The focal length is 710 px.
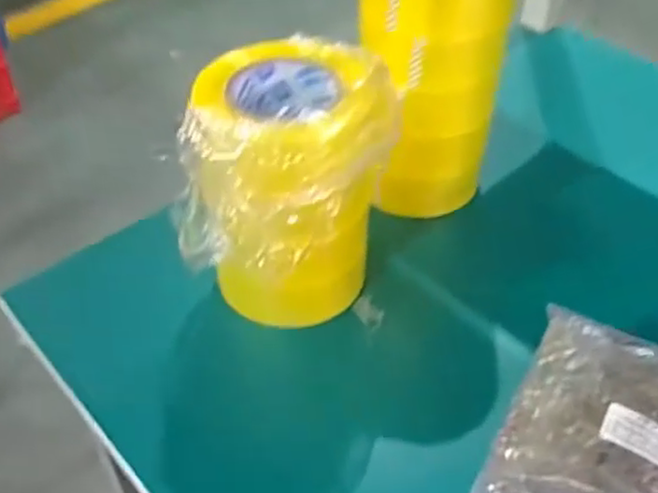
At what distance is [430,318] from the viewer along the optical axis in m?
0.613

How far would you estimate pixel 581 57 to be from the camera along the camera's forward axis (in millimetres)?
935

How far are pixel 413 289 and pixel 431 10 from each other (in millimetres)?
239

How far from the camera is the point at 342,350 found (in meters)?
0.595

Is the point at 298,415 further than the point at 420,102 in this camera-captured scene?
No

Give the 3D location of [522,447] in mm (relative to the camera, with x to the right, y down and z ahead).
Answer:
(137, 143, 501)

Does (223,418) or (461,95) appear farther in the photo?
(461,95)

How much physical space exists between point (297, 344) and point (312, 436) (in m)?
0.085

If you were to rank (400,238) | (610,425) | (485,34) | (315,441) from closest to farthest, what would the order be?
(610,425), (315,441), (485,34), (400,238)

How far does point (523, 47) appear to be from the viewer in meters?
0.940

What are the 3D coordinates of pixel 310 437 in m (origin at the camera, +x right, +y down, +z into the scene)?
(-0.014, 0.147, 0.542)

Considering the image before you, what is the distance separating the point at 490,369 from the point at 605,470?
135 mm

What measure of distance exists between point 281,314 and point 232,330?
4.4 cm

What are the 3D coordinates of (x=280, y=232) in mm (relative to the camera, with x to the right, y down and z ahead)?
(-34, -10, 499)

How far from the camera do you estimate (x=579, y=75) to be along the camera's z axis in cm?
91.9

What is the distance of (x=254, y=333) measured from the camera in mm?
598

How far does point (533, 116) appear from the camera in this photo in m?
0.840

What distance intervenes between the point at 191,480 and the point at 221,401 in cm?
6.8

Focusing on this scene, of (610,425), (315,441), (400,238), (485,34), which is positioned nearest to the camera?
(610,425)

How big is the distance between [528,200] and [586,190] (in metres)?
0.058

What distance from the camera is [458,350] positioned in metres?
0.591

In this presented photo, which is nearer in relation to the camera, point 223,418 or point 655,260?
point 223,418

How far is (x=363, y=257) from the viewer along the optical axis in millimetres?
624
